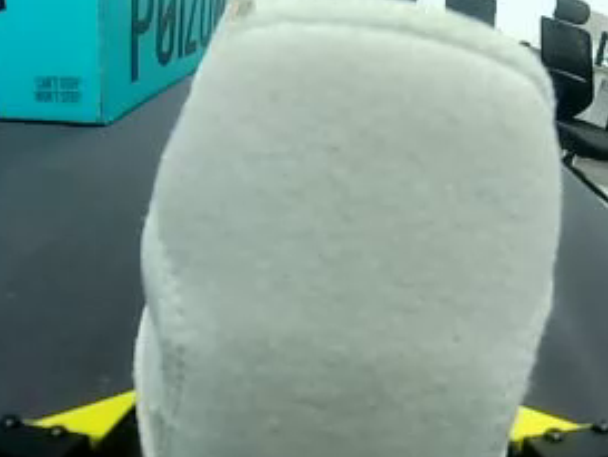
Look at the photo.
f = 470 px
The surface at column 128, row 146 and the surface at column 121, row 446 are 28 centimetres apart.
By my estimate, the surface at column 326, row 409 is 5 centimetres from the camera.
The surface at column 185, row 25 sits 49 centimetres from the camera.
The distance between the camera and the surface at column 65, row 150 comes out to 31 centimetres.
